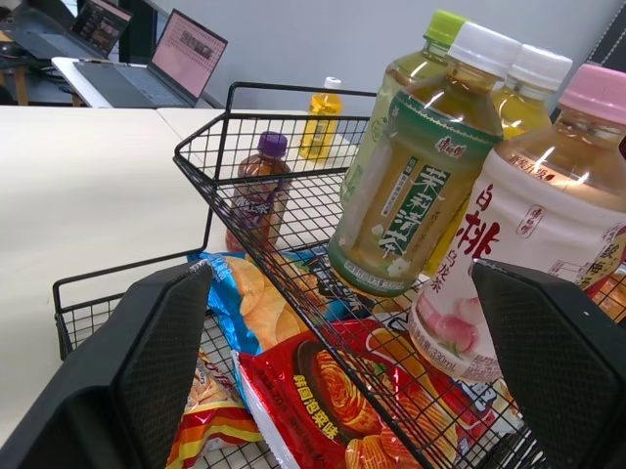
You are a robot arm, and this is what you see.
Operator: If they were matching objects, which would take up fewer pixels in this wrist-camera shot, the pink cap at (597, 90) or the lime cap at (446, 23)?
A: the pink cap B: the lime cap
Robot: B: the lime cap
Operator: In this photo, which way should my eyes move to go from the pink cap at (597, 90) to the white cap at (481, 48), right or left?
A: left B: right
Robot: A: left
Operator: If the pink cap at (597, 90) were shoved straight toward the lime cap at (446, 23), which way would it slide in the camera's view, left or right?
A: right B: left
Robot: B: left
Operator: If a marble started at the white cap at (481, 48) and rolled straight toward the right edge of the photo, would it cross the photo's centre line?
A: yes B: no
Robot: B: no
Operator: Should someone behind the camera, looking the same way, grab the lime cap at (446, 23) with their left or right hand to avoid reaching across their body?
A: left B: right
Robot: B: right
